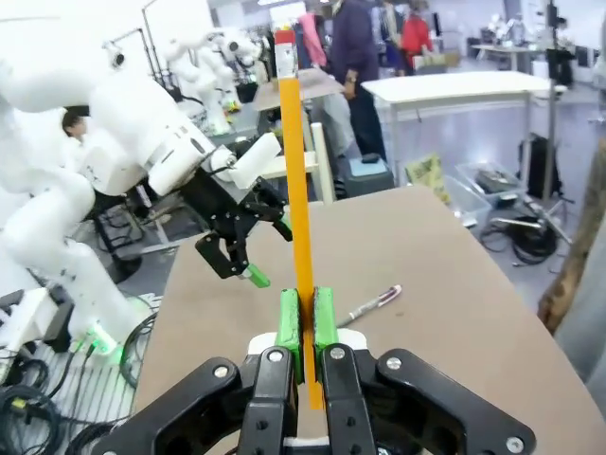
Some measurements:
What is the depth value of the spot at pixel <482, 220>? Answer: I'd estimate 185.9 centimetres.
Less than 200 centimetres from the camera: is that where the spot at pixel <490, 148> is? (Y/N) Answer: N
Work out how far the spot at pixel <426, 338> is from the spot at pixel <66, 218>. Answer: My estimate is 67.8 centimetres.
